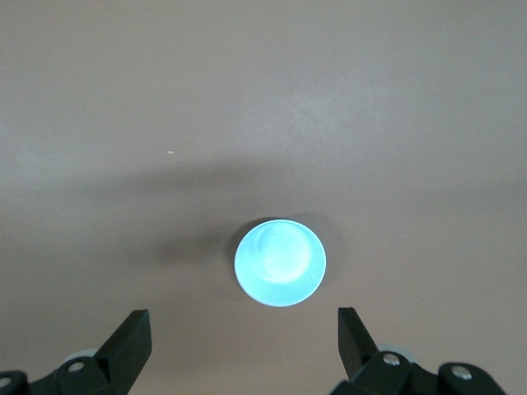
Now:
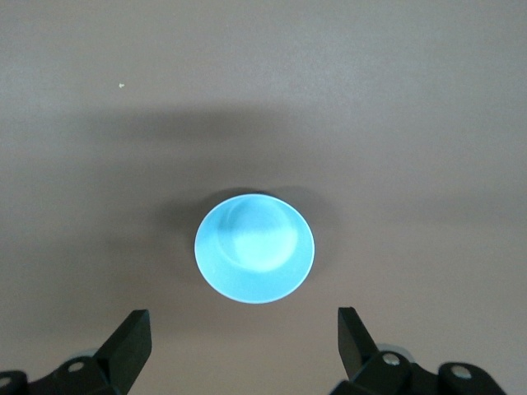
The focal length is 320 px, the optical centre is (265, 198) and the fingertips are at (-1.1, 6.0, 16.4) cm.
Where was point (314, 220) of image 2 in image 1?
[323, 236]
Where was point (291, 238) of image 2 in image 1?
[307, 251]
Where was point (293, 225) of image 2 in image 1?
[307, 241]
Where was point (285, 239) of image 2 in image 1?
[302, 254]
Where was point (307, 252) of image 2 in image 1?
[320, 261]
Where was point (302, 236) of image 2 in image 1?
[315, 249]
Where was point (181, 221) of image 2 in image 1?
[219, 250]
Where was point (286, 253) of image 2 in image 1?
[304, 264]
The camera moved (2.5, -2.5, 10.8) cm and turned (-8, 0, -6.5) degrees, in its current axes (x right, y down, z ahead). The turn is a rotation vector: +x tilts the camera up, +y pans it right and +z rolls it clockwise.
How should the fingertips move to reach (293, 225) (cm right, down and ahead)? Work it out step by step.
Match in image 1: (307, 241)
Lens distortion: small
Corrected for the turn = (307, 241) rotated by (8, 0, 6.5) degrees = (304, 201)
Parallax in y = 201 - 225 = -24 px
Pixels from centre = 201 - 198 = 3 px
Depth = (focal length * move down - pixels from centre * move ahead) / parallax = (320 * (-2.5) - 3 * 10.8) / (-24) = (-800 - 32.4) / (-24) = -832.4 / (-24) = 34.7 cm
Right of the camera = (x - centre x) * depth / focal length = (293 - 265) * 34.7 / 320 = 3.0 cm
Down from the camera = (y - centre y) * depth / focal length = (225 - 198) * 34.7 / 320 = 2.9 cm
From the fingertips = (right, down, depth) - fingertips = (3.0, 2.9, 34.7) - (-1.1, 6.0, 16.4) = (4.1, -3.1, 18.3) cm
Between the fingers? no
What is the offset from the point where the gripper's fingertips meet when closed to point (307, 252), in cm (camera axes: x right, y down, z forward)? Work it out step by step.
Match in image 1: (320, 261)
Lens distortion: small
Corrected for the turn = (320, 261) rotated by (8, 0, 6.5) degrees = (314, 221)
Parallax in y = 221 - 252 = -31 px
Pixels from centre = 221 - 198 = 23 px
Depth = (focal length * move down - pixels from centre * move ahead) / parallax = (320 * (-2.5) - 23 * 10.8) / (-31) = (-800 - 248.4) / (-31) = -1048.4 / (-31) = 33.8 cm
Right of the camera = (x - centre x) * depth / focal length = (307 - 265) * 33.8 / 320 = 4.4 cm
Down from the camera = (y - centre y) * depth / focal length = (252 - 198) * 33.8 / 320 = 5.7 cm
From the fingertips = (right, down, depth) - fingertips = (4.4, 5.7, 33.8) - (-1.1, 6.0, 16.4) = (5.5, -0.3, 17.4) cm
Between the fingers? no
